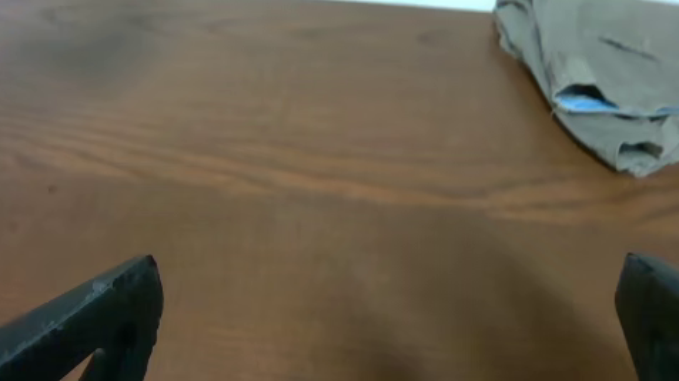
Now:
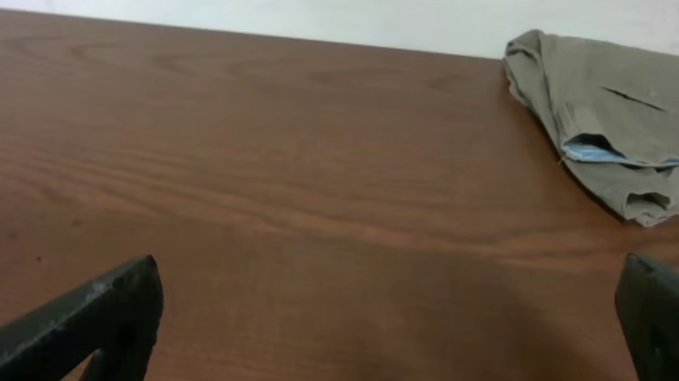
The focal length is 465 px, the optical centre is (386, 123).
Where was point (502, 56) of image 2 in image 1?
[493, 8]
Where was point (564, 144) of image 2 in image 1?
[555, 96]
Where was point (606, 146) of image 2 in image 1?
[599, 96]
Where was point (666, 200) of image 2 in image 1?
[659, 149]
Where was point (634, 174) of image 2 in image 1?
[626, 124]
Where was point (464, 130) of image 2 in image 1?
[453, 84]
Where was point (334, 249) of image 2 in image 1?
[320, 207]
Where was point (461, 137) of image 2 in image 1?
[450, 92]
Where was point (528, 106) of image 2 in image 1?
[519, 58]
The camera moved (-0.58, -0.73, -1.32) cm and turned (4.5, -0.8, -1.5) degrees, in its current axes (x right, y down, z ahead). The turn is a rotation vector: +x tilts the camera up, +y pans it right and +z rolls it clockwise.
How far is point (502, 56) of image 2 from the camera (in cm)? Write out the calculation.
Match in image 1: (493, 8)
Lens distortion: small
Corrected for the turn = (493, 8) rotated by (-4.5, 0.8, 1.5) degrees = (501, 49)
Parallax in y = 49 - 56 = -7 px, too small to triangulate
Depth ~ 60.7 cm
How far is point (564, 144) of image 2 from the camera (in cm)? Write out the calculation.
Match in image 1: (555, 96)
Lens distortion: small
Corrected for the turn = (555, 96) rotated by (-4.5, 0.8, 1.5) degrees = (562, 137)
Parallax in y = 137 - 144 = -7 px, too small to triangulate
Depth ~ 39.7 cm
